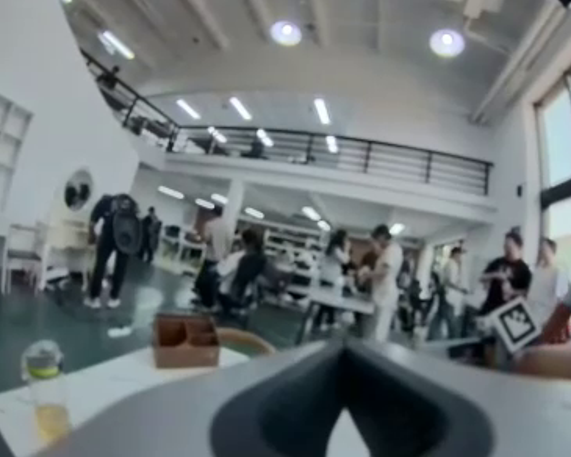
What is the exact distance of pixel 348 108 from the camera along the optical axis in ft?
20.239

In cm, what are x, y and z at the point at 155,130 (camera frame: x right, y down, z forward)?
(-336.5, -242.0, 560.9)

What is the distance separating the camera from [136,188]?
6386 mm

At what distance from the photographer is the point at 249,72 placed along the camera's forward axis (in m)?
5.494

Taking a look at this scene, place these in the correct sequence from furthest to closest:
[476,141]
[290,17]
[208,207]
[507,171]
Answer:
[208,207]
[290,17]
[476,141]
[507,171]

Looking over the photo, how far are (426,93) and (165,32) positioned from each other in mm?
6924

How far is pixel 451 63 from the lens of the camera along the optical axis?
363.9 cm

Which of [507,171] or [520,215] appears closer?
[520,215]

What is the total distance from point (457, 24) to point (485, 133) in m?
2.309

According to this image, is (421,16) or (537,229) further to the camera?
(421,16)

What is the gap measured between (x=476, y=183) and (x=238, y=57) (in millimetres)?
6619

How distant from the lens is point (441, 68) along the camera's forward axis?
392.6 centimetres

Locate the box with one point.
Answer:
(186,338)

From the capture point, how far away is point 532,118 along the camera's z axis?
2307mm

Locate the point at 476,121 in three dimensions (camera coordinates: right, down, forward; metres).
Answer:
(3.875, -2.307, 3.628)

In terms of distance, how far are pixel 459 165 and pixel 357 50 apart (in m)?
3.571

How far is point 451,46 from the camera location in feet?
8.220

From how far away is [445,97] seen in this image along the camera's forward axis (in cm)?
386.5
